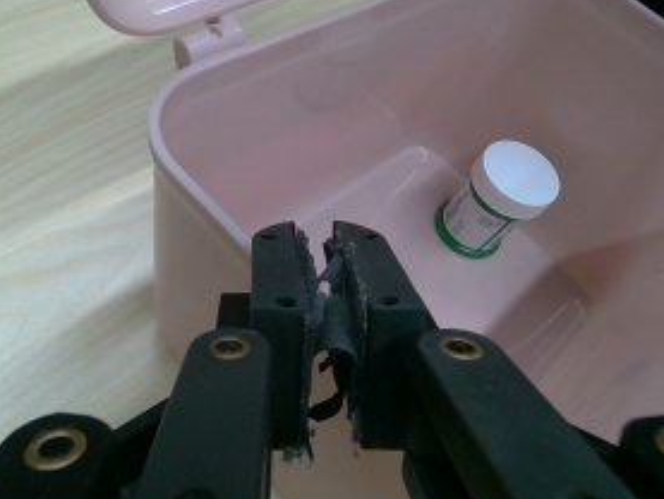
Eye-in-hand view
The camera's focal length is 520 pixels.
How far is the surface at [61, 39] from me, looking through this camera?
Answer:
Roughly 29 cm
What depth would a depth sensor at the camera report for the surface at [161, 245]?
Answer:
Roughly 16 cm
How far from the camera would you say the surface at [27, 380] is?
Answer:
Roughly 20 cm
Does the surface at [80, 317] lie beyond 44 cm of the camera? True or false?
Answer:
False
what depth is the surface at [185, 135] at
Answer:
Roughly 15 cm
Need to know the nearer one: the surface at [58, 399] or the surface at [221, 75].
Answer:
The surface at [221, 75]
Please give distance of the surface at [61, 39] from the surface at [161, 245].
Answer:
Roughly 22 cm
